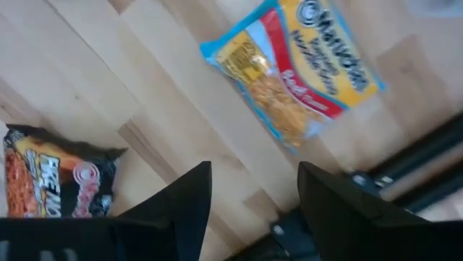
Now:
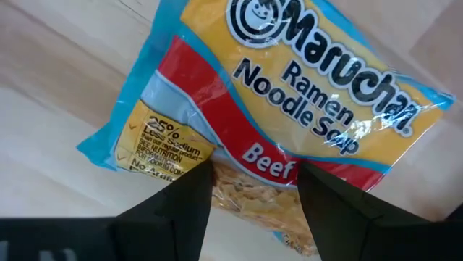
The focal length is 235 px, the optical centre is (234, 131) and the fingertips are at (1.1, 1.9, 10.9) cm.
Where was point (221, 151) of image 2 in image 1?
[273, 70]
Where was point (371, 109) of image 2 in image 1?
[346, 72]
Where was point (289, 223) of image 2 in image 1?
[292, 120]
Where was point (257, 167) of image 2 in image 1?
[288, 84]
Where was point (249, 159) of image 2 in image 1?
[285, 78]
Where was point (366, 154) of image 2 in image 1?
[339, 95]
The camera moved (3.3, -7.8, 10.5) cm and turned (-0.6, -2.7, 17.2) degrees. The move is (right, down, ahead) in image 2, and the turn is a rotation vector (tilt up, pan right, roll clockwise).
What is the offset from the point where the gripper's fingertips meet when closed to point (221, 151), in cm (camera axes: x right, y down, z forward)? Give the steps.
Match in image 1: (273, 70)
Lens distortion: small
Corrected for the turn = (273, 70) rotated by (0.6, 2.7, -17.2) degrees = (264, 56)
Parallax in y = 56 − 151 = -95 px
Pixels from centre = 56 − 131 = -75 px
Depth = (focal length × move down − pixels from centre × move ahead) ÷ parallax = (235 × (-7.8) − (-75) × 10.5) ÷ (-95) = (-1833 − (-787.5)) ÷ (-95) = -1045.5 ÷ (-95) = 11.0 cm
Right of the camera = (x − centre x) × depth ÷ focal length = (221 − 234) × 11.0 ÷ 235 = -0.6 cm
Down from the camera = (y − centre y) × depth ÷ focal length = (151 − 131) × 11.0 ÷ 235 = 0.9 cm
Offset = (right, down, depth) − fingertips = (-0.6, 0.9, 11.0) − (1.1, 1.9, 10.9) = (-1.7, -1.0, 0.1) cm
Would the fingertips close on that exact spot? yes
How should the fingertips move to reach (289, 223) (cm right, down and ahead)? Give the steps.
Match in image 1: (292, 120)
Lens distortion: small
Corrected for the turn = (292, 120) rotated by (0.6, 2.7, -17.2) degrees = (297, 99)
Parallax in y = 99 − 223 = -124 px
Pixels from centre = 99 − 131 = -32 px
Depth = (focal length × move down − pixels from centre × move ahead) ÷ parallax = (235 × (-7.8) − (-32) × 10.5) ÷ (-124) = (-1833 − (-336)) ÷ (-124) = -1497 ÷ (-124) = 12.1 cm
Right of the camera = (x − centre x) × depth ÷ focal length = (289 − 234) × 12.1 ÷ 235 = 2.8 cm
Down from the camera = (y − centre y) × depth ÷ focal length = (223 − 131) × 12.1 ÷ 235 = 4.7 cm
Offset = (right, down, depth) − fingertips = (2.8, 4.7, 12.1) − (1.1, 1.9, 10.9) = (1.7, 2.8, 1.2) cm
Would the fingertips close on that exact spot? no
